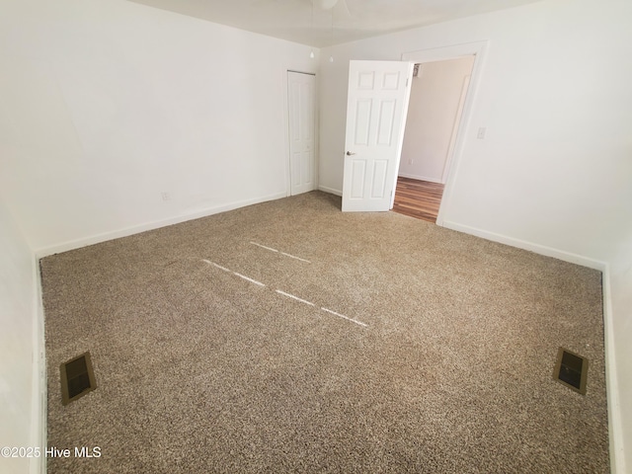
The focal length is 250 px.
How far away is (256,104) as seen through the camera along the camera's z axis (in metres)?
3.56

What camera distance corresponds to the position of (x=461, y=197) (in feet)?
10.2

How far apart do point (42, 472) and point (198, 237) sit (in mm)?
2187

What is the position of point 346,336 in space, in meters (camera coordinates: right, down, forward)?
(0.21, 0.68, 1.68)

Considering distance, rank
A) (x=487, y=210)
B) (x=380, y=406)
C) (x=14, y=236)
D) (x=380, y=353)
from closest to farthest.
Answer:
(x=380, y=406) < (x=380, y=353) < (x=14, y=236) < (x=487, y=210)

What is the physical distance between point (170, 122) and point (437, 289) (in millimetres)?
3399

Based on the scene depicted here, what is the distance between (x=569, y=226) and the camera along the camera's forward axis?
2508mm

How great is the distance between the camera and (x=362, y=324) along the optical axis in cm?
178

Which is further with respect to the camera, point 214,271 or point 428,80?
point 428,80

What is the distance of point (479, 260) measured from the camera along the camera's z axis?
8.48 feet

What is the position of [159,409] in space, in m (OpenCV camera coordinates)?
(-0.79, 0.87, 1.25)

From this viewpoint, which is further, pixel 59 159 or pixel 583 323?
pixel 59 159

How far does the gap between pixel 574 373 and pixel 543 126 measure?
2251 mm

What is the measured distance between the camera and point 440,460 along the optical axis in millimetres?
1073

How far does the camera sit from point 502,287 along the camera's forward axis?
217 cm

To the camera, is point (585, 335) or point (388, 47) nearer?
point (585, 335)

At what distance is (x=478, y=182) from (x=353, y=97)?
191 centimetres

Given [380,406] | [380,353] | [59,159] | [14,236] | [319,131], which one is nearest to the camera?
[380,406]

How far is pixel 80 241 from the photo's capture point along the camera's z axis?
2.63m

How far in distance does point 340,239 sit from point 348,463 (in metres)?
2.15

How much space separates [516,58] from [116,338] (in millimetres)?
4164

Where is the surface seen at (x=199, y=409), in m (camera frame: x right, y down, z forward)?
(-0.59, 0.87, 1.25)

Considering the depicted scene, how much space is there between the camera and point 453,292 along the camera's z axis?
211cm
